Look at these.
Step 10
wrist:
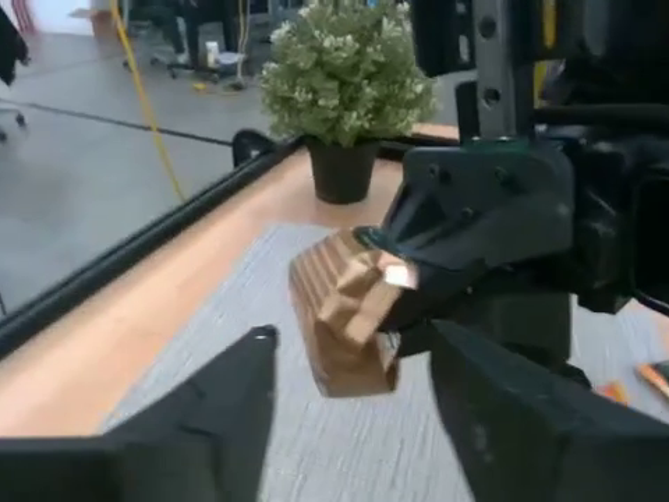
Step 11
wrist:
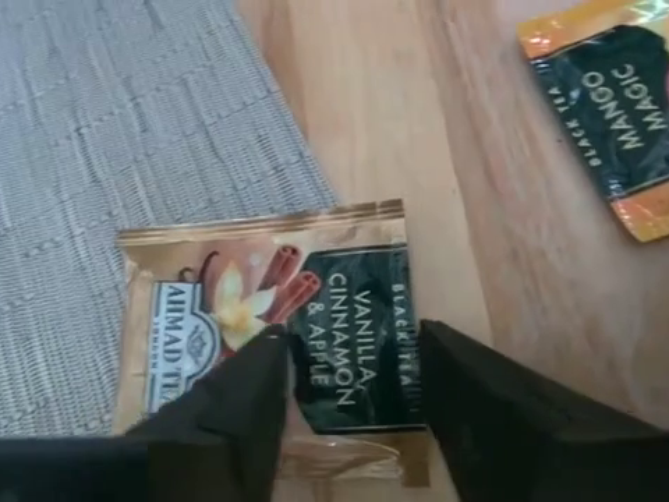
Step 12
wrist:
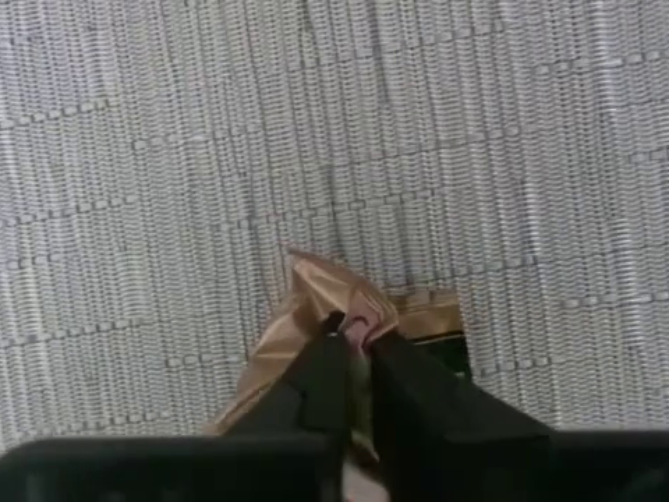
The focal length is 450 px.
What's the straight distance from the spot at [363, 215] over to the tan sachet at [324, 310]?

Roughly 0.02 m in a straight line.

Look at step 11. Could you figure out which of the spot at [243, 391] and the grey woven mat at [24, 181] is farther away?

That would be the grey woven mat at [24, 181].

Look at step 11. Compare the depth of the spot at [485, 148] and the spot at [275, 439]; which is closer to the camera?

The spot at [275, 439].

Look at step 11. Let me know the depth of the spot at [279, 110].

It's roughly 0.15 m from the lens.

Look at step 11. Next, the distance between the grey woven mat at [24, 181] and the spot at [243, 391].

Around 0.12 m.

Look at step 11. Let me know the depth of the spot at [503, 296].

That's 0.12 m.

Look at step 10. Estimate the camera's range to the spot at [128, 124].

3.30 m, roughly.

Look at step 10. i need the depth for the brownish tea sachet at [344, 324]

Approximately 0.12 m.

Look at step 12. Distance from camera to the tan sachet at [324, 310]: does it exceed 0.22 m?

no

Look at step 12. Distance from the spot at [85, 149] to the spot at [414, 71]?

About 0.08 m apart.

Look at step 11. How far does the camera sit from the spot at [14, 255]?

Its depth is about 0.13 m.

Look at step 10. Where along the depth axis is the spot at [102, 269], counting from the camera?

Estimated at 0.40 m.

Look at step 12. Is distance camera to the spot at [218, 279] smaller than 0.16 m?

yes

